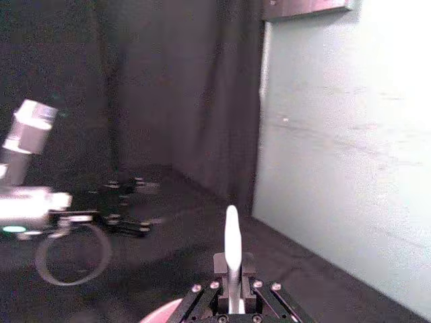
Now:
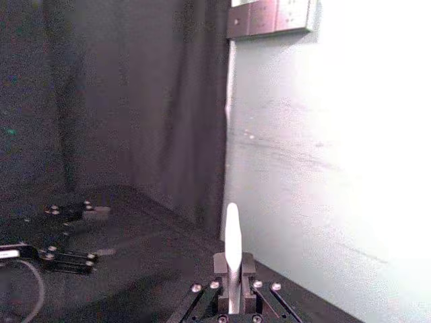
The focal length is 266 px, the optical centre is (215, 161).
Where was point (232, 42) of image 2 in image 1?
[268, 23]
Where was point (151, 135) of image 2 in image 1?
[189, 118]
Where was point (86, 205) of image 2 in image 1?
[137, 181]
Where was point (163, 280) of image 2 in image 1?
[204, 248]
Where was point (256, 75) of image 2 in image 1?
[292, 57]
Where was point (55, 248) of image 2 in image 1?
[117, 215]
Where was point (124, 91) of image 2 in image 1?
[164, 76]
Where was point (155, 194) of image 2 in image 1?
[192, 173]
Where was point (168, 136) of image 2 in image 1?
[204, 118]
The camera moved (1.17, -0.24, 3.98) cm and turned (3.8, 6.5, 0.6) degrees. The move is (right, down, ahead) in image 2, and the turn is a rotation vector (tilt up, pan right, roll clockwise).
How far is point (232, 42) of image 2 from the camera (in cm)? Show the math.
Match in image 1: (268, 23)
Lens distortion: small
Without the rotation = (268, 23) rotated by (-3.8, -6.5, -0.6) degrees = (235, 46)
Shift in y = 46 - 42 = 4 px, too small to triangulate
Estimated depth ≈ 84.4 cm
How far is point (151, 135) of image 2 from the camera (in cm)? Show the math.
Match in image 1: (189, 118)
Lens distortion: small
Without the rotation = (189, 118) rotated by (-3.8, -6.5, -0.6) degrees = (158, 136)
Shift in x = 158 - 151 = 7 px, too small to triangulate
Estimated depth ≈ 85.1 cm
